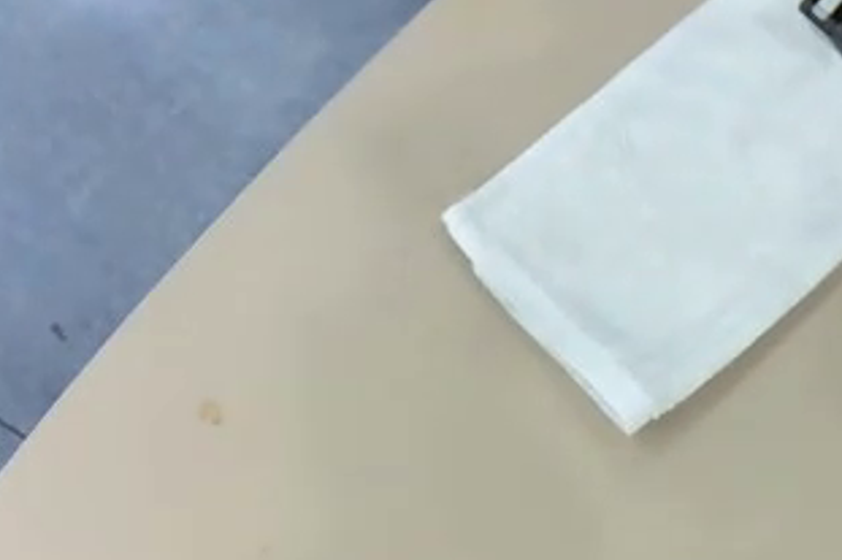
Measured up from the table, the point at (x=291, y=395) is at 0 millimeters.
